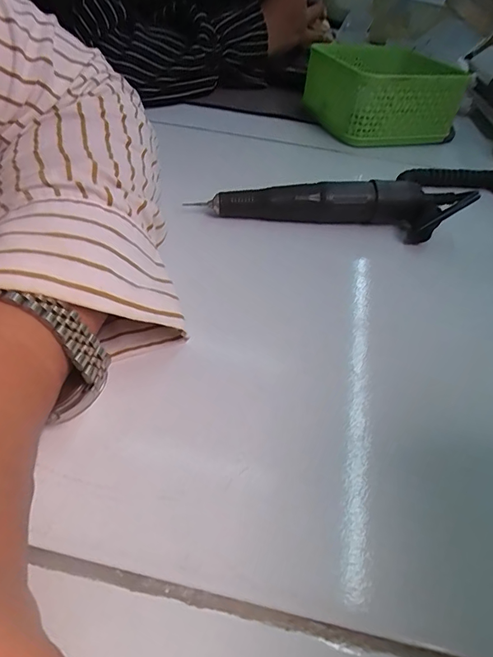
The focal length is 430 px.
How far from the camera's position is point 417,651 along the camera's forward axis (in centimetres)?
13.0

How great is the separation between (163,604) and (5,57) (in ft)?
0.794

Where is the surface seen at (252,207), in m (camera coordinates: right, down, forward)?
(0.004, -0.083, 0.295)

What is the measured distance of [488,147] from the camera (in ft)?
1.618

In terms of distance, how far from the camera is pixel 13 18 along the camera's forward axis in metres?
0.205

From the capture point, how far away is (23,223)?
0.163 metres

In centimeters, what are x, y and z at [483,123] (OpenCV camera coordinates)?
(27.9, -24.1, 50.7)

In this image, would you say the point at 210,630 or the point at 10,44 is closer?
the point at 210,630

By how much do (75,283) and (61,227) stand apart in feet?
0.089

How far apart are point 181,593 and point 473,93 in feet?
2.148

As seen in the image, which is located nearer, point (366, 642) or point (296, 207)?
point (366, 642)

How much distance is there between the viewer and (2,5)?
7.96 inches

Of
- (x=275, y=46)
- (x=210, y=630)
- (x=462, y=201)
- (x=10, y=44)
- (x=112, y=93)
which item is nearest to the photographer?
(x=210, y=630)

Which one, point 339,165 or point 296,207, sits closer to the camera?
point 296,207

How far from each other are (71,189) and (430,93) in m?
0.382

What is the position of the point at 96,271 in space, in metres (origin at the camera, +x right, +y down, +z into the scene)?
(-0.057, -0.022, 0.165)

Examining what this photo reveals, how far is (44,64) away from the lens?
0.706ft

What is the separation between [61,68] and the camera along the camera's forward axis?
223mm

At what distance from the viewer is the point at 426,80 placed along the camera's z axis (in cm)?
39.9

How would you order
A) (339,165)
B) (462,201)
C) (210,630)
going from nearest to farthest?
1. (210,630)
2. (462,201)
3. (339,165)

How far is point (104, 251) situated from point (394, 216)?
225 millimetres

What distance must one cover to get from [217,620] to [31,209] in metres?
0.161

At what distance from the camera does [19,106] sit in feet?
0.703
